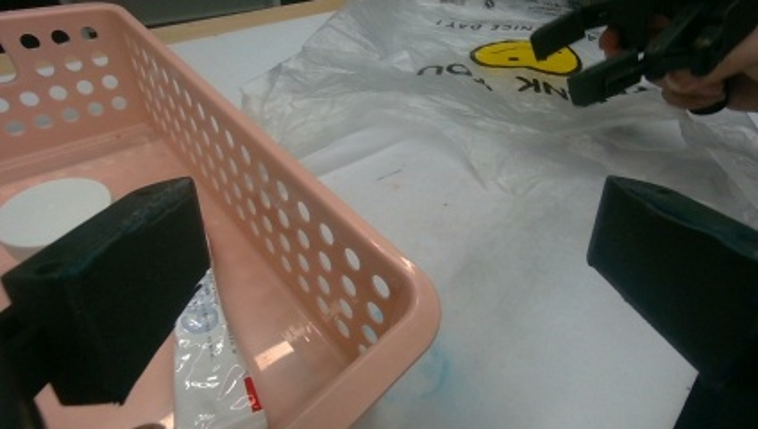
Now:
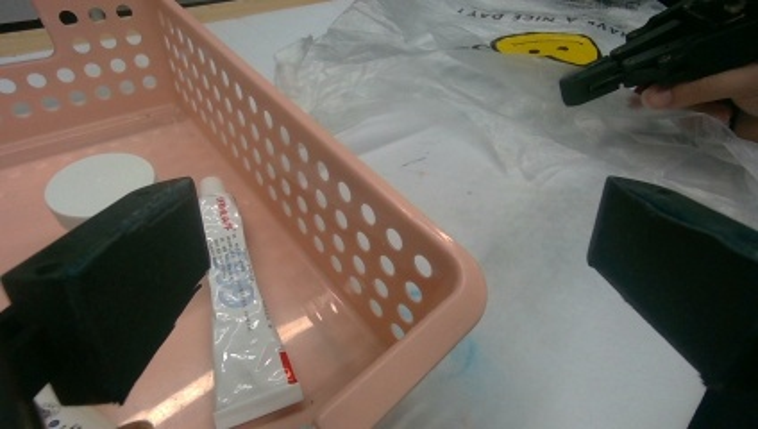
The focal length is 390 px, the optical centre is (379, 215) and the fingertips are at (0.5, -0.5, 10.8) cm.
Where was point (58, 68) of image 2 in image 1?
[21, 92]
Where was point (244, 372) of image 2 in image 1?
[205, 402]
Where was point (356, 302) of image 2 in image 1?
[325, 323]
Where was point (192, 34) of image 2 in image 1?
[155, 56]
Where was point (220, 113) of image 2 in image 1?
[187, 133]
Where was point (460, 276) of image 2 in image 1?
[413, 295]
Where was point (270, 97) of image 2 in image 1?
[230, 117]
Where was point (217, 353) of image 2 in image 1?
[178, 383]
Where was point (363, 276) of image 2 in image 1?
[329, 296]
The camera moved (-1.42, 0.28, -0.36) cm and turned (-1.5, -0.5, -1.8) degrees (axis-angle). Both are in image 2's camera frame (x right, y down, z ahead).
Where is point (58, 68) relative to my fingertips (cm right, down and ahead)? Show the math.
Match in image 1: (21, 92)
Lens distortion: small
Without the rotation = (21, 92) rotated by (1.5, 0.5, 1.8) degrees = (28, 71)
Shift in x = 28 - 58 = -30 px
Pixels from centre = 28 - 379 = -351 px
Depth = (focal length · move right - pixels from centre · move ahead) / shift = (390 · (-1.42) - (-351) · (-0.36)) / (-30) = (-553.8 - 126.36) / (-30) = -680.16 / (-30) = 22.7 cm
Right of the camera ≈ -18.9 cm
Down from the camera ≈ -8.6 cm
From the fingertips = (right, down, depth) - fingertips = (-18.9, -8.6, 22.7) - (0.5, -0.5, 10.8) = (-19.4, -8.1, 11.9) cm
Would the fingertips close on that exact spot? no
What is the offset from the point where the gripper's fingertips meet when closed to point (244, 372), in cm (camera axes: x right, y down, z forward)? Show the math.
Match in image 1: (205, 402)
Lens distortion: small
Without the rotation = (205, 402) rotated by (1.5, 0.5, 1.8) degrees = (206, 384)
Shift in x = 206 - 244 = -38 px
Pixels from centre = 206 - 379 = -173 px
Depth = (focal length · move right - pixels from centre · move ahead) / shift = (390 · (-1.42) - (-173) · (-0.36)) / (-38) = (-553.8 - 62.28) / (-38) = -616.08 / (-38) = 16.2 cm
Right of the camera = (x - centre x) · depth / focal length = (244 - 379) · 16.2 / 390 = -5.6 cm
Down from the camera = (y - centre y) · depth / focal length = (372 - 215) · 16.2 / 390 = 6.5 cm
From the fingertips = (right, down, depth) - fingertips = (-5.6, 6.5, 16.2) - (0.5, -0.5, 10.8) = (-6.1, 7.0, 5.4) cm
Would the fingertips close on that exact spot? no
